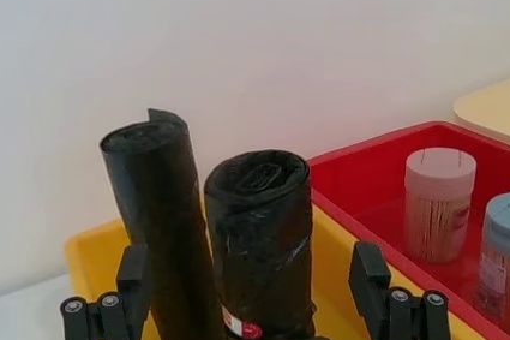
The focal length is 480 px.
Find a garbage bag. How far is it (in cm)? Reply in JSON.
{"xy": [259, 242], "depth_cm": 19.4}
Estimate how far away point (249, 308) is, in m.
0.213
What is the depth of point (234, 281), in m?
0.208
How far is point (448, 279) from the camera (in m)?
0.369
